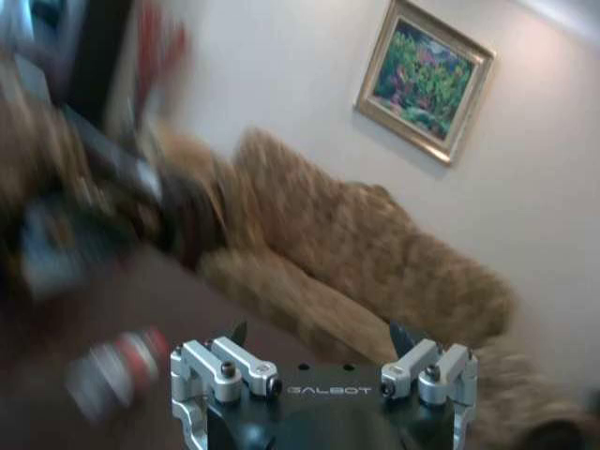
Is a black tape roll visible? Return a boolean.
False

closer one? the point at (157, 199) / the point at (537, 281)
The point at (157, 199).

